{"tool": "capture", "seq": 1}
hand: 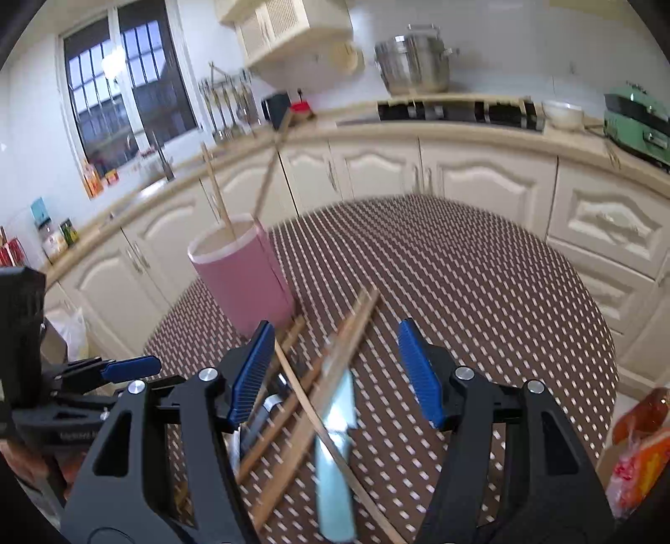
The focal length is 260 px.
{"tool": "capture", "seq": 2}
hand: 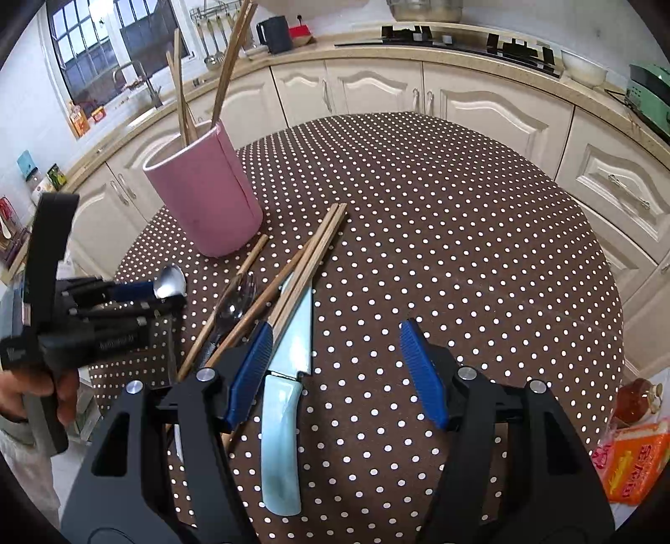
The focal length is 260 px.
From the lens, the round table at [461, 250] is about 18.6 centimeters away.
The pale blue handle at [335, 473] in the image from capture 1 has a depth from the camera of 13.1 centimeters.
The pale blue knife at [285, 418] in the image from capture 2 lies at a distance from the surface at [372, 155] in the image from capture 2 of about 27.9 centimeters.
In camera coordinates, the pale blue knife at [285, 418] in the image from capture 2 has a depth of 12.5 centimeters.
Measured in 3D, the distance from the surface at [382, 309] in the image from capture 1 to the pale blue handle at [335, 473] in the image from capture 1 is 16.6 centimeters.
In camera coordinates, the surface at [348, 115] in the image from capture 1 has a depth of 118.3 centimeters.
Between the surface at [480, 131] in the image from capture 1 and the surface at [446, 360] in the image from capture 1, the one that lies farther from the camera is the surface at [480, 131] in the image from capture 1.
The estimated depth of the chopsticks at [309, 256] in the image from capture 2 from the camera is 19.2 centimeters.
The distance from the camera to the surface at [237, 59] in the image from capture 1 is 132.3 centimeters.
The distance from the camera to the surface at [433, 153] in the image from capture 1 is 66.3 centimeters.
